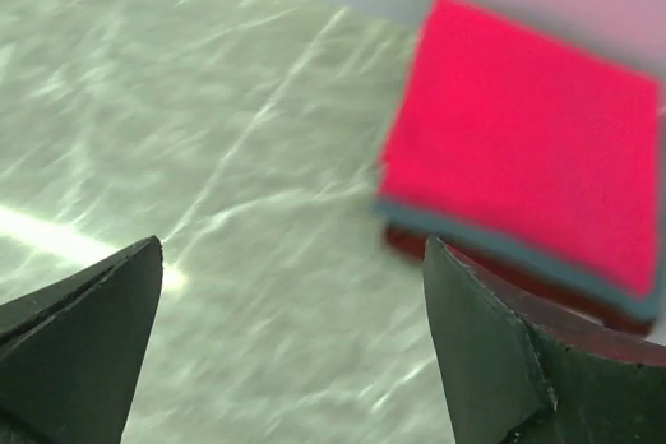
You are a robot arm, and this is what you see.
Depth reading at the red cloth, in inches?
about 17.3 in
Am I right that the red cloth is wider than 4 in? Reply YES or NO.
YES
